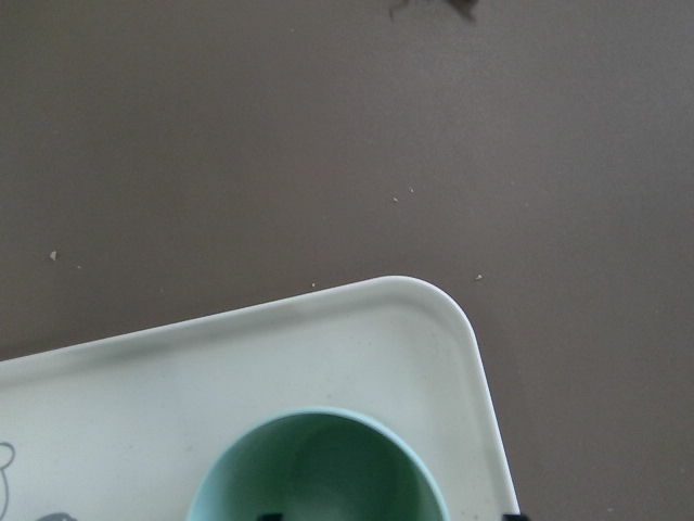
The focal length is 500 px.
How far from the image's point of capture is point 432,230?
0.774ft

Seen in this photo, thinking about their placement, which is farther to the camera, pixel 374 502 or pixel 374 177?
pixel 374 177

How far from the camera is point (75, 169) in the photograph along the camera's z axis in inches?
10.13

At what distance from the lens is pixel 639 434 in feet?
0.698

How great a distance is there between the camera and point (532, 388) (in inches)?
8.65

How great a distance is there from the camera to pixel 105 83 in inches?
10.41

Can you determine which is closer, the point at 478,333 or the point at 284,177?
the point at 478,333

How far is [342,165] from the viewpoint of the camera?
245 mm

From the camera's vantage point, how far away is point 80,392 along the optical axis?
235 mm

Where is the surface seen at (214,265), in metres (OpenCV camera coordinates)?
(-0.065, 0.003, 0.242)

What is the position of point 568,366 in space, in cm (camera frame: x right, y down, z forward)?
(9.7, 4.7, 22.0)

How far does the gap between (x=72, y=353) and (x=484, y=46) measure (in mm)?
248

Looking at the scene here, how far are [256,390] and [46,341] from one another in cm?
10.7

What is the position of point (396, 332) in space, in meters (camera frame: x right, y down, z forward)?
(0.022, 0.033, 0.227)

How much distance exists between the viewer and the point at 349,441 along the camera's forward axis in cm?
22.0

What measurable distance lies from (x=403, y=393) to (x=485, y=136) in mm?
127

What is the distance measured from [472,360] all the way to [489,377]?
1.2 cm

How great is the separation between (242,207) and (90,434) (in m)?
0.126

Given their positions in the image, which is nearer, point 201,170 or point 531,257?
point 531,257

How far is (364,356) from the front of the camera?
8.91 inches

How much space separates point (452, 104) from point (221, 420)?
0.185m
